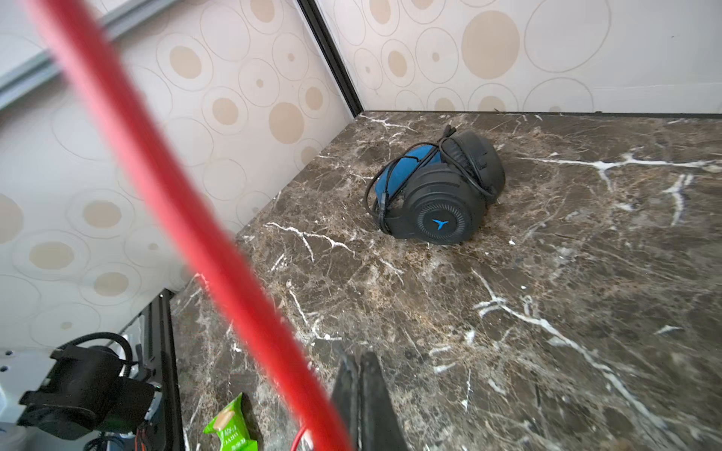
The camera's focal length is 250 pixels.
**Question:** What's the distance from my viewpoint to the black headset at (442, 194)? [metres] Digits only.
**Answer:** 0.29

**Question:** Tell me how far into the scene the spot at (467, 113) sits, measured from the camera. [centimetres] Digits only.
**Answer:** 52

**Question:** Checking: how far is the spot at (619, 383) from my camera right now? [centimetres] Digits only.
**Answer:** 20

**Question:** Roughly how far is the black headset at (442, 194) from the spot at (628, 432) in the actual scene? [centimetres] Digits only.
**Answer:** 23

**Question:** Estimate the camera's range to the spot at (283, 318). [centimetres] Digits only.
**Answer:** 41

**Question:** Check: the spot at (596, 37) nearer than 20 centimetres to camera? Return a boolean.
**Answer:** false

